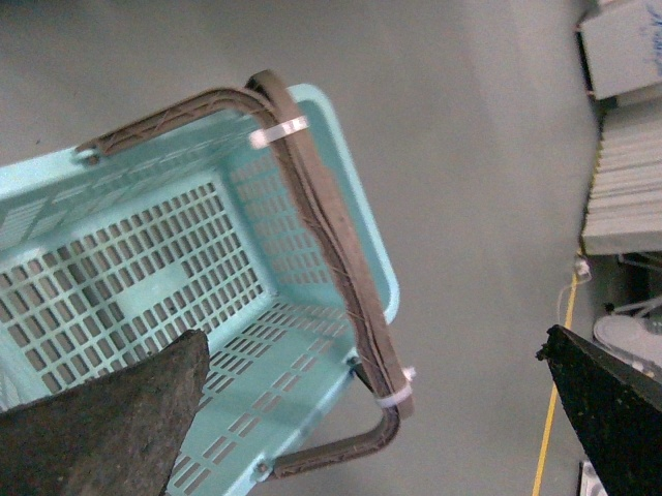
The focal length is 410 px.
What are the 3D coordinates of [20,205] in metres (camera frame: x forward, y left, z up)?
(0.253, 0.192, 0.030)

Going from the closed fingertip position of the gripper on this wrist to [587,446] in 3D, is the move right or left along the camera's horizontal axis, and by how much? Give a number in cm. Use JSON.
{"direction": "right", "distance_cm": 4.5}

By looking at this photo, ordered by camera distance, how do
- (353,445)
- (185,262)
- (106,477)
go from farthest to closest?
(185,262) > (353,445) > (106,477)

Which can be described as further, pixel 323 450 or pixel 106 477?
pixel 323 450

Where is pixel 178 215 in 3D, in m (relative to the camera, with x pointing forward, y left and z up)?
(0.496, 0.183, 0.047)

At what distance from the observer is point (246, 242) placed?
56.2cm

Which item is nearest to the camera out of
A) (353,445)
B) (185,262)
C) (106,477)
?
(106,477)

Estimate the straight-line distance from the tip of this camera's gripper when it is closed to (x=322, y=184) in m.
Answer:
0.160

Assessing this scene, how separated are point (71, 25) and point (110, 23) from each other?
0.040 m

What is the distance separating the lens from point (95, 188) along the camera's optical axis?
12.45 inches

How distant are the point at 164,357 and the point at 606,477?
0.092 meters

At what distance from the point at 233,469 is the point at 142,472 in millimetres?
288

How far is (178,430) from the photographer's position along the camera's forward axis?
0.089 m

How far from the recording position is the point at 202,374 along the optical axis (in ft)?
0.326

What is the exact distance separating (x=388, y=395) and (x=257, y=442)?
133mm

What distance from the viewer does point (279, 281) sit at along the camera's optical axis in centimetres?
57.6

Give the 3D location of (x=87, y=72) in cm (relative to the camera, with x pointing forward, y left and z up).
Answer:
(41.5, 24.7, 18.4)

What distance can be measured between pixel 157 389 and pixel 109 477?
0.054 feet

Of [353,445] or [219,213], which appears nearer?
[353,445]

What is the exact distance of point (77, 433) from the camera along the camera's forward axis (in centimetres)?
6.5

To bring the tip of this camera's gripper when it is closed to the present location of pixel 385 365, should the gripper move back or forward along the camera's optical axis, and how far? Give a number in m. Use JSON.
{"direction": "forward", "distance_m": 0.182}

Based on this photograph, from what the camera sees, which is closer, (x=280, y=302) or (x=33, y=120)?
(x=33, y=120)

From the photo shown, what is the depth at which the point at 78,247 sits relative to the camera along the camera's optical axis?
0.419 m

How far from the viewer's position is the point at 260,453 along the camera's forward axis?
338 millimetres

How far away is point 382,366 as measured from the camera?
28.3 cm

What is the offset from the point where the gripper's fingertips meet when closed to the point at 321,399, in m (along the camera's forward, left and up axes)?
(0.279, 0.018, -0.113)

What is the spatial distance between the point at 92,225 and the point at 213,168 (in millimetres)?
159
